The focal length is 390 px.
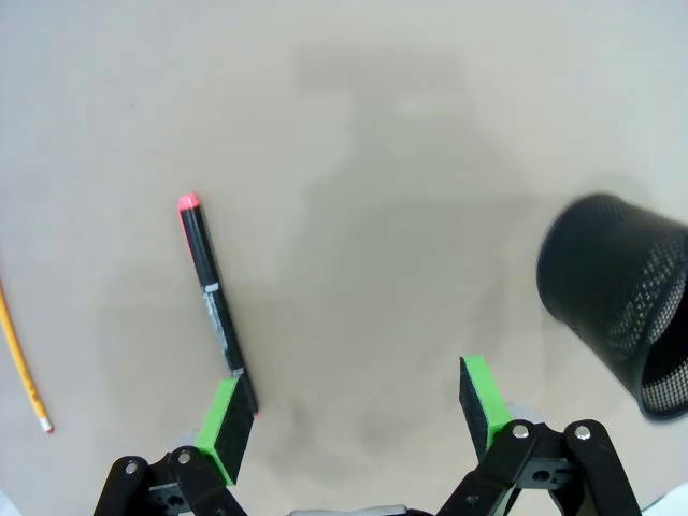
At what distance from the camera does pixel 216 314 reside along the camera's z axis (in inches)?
7.85

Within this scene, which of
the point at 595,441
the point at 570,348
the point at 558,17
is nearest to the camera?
the point at 595,441

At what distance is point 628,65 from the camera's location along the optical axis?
0.159m

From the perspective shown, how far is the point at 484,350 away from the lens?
0.708 feet

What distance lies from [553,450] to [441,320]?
12.4 cm

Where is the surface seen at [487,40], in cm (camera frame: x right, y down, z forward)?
(7.1, -11.3, 16.2)

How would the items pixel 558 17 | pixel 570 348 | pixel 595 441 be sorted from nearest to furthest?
pixel 595 441, pixel 558 17, pixel 570 348

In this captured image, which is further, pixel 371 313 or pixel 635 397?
pixel 371 313

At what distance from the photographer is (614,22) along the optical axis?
15.1 cm

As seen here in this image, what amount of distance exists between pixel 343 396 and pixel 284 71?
18.3cm

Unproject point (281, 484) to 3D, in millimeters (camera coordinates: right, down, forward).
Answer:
(-47, 158, 254)

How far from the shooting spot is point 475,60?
0.166m

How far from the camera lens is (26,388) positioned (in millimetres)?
235

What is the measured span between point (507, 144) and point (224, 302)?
0.554 feet

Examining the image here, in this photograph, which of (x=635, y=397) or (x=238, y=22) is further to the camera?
(x=238, y=22)

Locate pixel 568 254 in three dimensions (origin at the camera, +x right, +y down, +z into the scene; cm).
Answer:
(11.4, -0.7, 17.7)

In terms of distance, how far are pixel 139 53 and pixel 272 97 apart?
8.1cm

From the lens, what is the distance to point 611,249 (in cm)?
14.6

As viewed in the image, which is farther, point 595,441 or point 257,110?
point 257,110

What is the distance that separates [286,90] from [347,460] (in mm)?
230

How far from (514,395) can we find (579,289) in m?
0.094

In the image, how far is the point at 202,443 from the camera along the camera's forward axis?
10.0cm

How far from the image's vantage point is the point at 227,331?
0.669 feet
